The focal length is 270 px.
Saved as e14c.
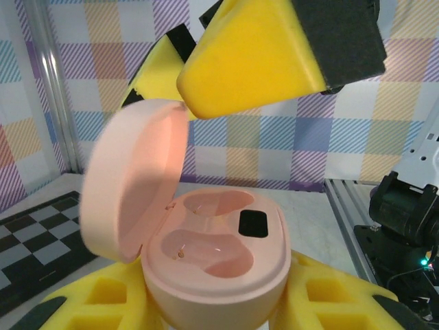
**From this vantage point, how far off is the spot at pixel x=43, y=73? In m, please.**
0.702

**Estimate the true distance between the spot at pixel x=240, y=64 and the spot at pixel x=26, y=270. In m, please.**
0.439

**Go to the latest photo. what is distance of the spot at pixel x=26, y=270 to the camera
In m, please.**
0.372

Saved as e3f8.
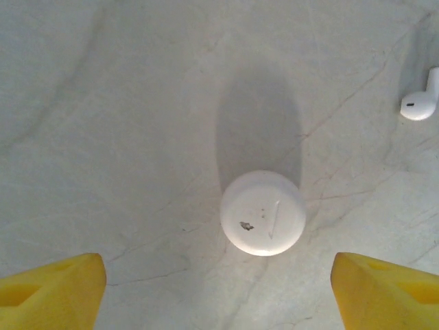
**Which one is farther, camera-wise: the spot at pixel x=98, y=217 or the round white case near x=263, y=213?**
spot at pixel x=98, y=217

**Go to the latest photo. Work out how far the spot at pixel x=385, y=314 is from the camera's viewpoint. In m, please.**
0.065

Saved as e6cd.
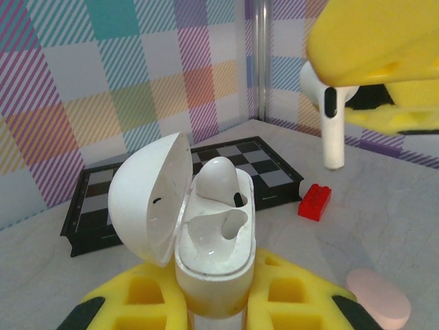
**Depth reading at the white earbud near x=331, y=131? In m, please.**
0.075

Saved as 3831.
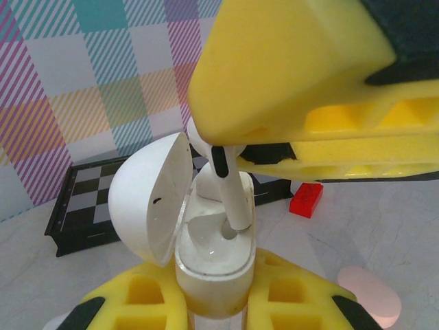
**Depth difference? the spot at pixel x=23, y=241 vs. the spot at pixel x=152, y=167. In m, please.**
0.327

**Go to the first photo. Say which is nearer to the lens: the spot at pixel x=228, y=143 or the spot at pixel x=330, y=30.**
spot at pixel x=330, y=30

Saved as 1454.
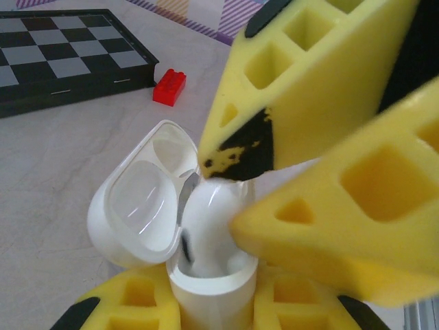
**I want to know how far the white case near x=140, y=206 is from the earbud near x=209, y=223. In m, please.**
0.017

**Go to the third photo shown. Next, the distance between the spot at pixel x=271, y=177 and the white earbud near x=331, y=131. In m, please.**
0.363

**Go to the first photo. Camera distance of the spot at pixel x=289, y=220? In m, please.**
0.548

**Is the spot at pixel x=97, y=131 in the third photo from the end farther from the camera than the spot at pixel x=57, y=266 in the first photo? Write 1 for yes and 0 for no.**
1

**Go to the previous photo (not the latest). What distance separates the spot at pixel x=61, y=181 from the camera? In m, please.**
0.505

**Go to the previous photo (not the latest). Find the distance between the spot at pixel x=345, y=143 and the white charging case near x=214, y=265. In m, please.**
0.044

